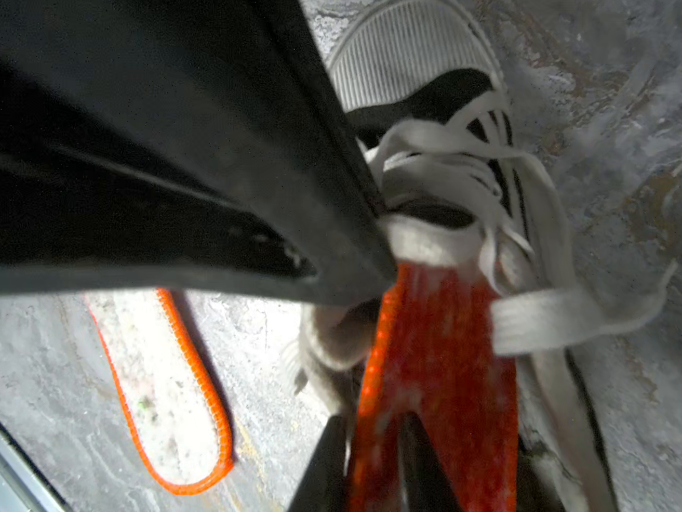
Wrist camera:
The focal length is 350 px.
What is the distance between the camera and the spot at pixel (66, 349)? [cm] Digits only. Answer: 24.8
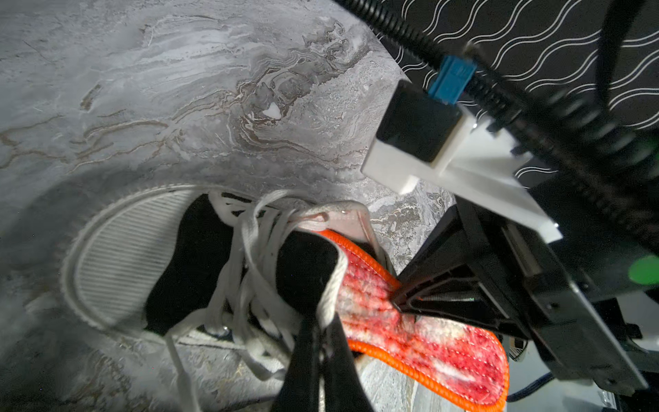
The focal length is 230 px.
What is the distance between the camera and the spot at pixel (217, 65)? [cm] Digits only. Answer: 23.0
